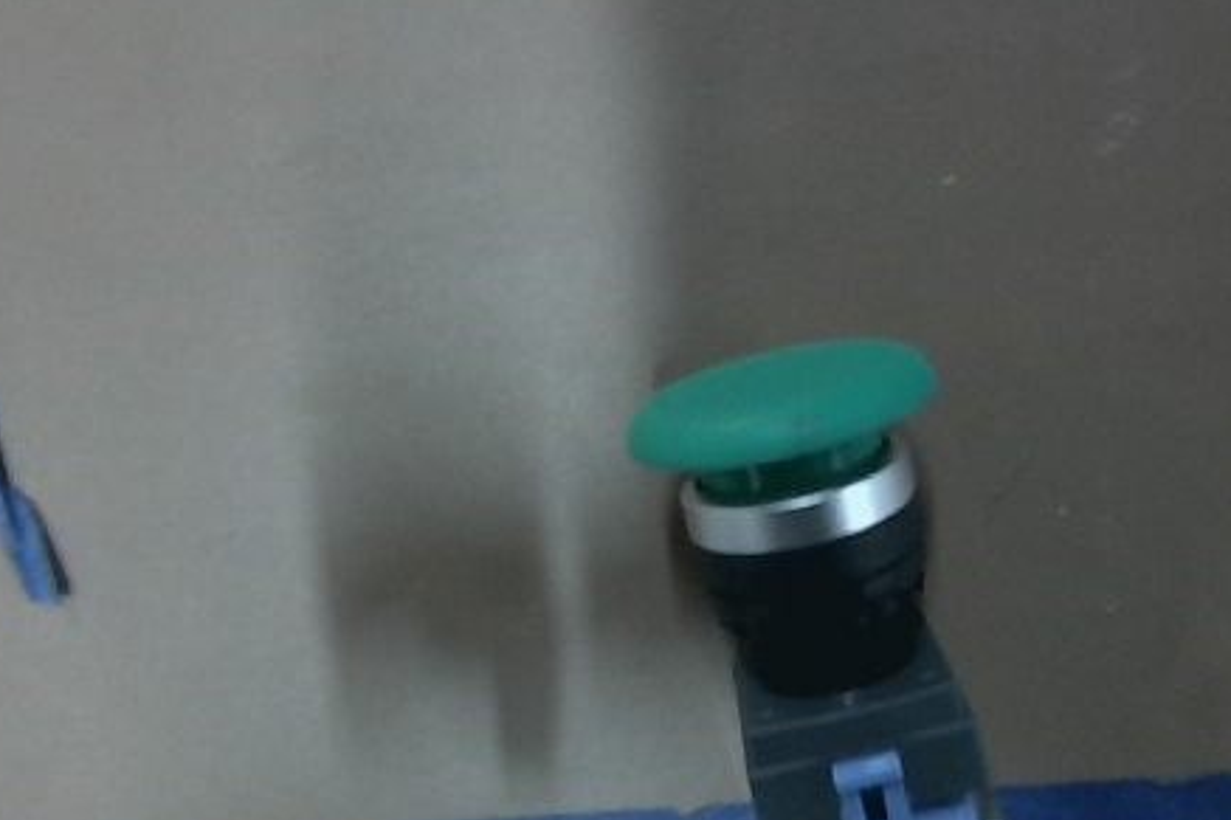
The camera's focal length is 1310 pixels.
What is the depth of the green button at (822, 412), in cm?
15.4
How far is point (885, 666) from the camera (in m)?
0.162
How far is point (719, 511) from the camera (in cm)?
15.6
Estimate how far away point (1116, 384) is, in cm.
18.7
